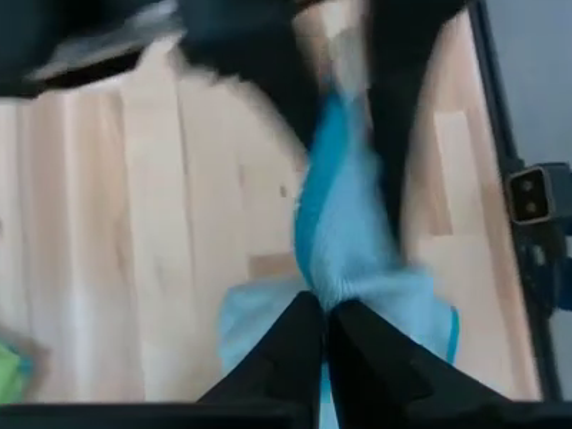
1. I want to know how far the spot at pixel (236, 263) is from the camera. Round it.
around 36 cm
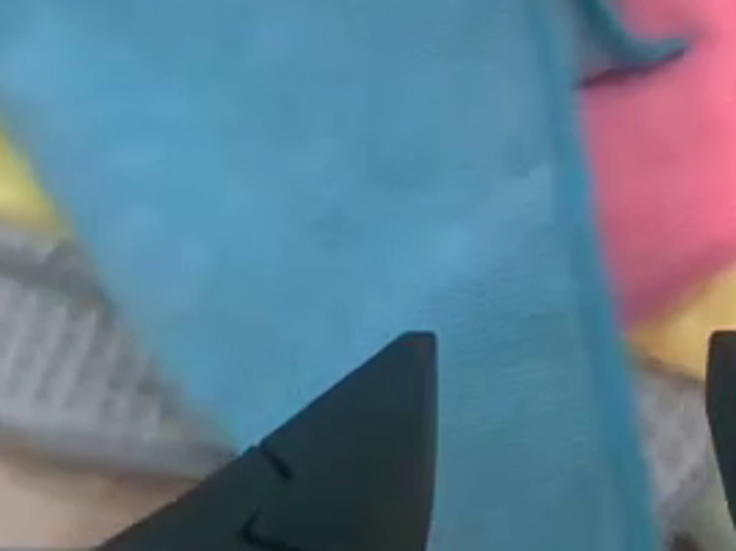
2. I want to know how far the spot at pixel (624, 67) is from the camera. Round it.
around 17 cm
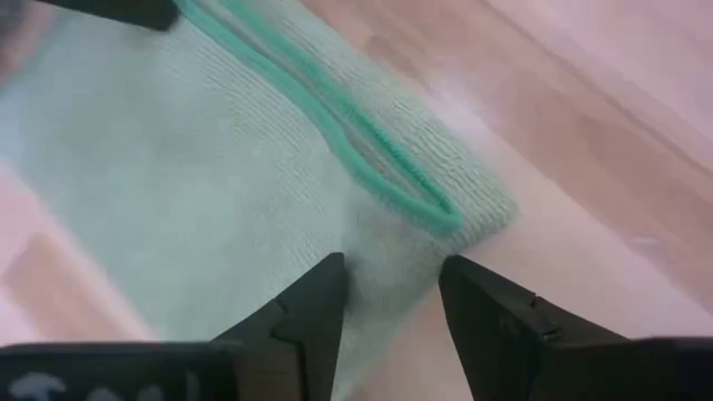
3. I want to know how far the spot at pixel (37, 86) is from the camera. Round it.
around 18 cm
